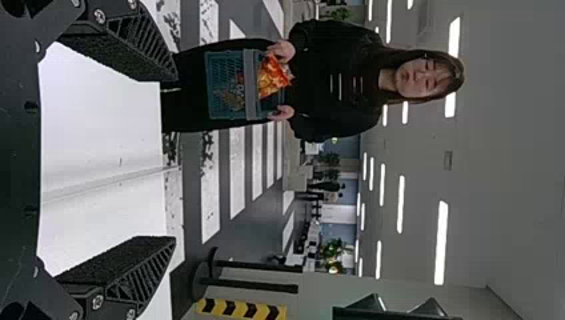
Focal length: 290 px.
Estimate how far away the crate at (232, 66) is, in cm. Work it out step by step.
Physical size ≈ 20.4 cm
Edges: (243, 50), (246, 119)
Size in the image = √((246 - 243)² + (119 - 50)²) = 69 px
Depth = focal length · physical size / size in the image = 290 · 20.4 / 69 = 85.7 cm
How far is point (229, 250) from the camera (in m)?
3.354
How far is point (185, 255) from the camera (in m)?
2.340
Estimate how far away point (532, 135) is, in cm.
226.7
